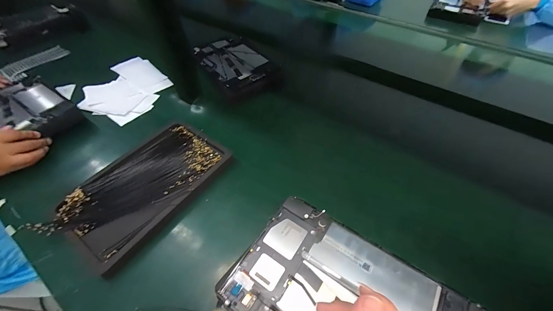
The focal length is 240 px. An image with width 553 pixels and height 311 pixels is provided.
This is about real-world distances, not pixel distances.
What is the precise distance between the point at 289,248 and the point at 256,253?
0.040 meters

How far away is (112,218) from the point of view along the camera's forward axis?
0.353 meters

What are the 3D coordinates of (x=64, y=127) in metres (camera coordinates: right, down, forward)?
(-0.415, -0.056, 0.462)

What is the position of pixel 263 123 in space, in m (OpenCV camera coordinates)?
(-0.028, -0.067, 0.500)

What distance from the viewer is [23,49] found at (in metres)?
0.692

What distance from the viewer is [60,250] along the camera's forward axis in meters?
0.324

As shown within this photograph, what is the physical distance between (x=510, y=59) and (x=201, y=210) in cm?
136.6

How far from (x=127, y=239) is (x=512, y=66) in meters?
1.479

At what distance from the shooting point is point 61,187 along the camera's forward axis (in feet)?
1.378

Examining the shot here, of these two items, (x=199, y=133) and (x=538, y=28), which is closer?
(x=199, y=133)

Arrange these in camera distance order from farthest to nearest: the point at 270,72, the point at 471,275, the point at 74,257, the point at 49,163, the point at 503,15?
1. the point at 503,15
2. the point at 270,72
3. the point at 49,163
4. the point at 471,275
5. the point at 74,257

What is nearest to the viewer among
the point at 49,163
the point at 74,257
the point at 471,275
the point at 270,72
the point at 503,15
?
the point at 74,257

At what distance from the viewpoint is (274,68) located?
23.12 inches

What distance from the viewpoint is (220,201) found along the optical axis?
0.426 m

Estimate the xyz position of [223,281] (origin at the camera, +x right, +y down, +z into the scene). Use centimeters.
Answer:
(-6.0, 14.2, 26.7)

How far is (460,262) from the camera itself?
38.0cm

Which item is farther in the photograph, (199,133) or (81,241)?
(199,133)

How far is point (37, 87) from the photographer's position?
540 millimetres

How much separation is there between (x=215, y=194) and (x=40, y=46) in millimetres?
800

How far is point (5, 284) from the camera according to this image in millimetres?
574

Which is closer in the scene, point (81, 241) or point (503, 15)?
point (81, 241)

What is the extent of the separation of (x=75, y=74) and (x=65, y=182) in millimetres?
399

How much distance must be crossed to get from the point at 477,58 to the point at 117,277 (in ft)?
4.844
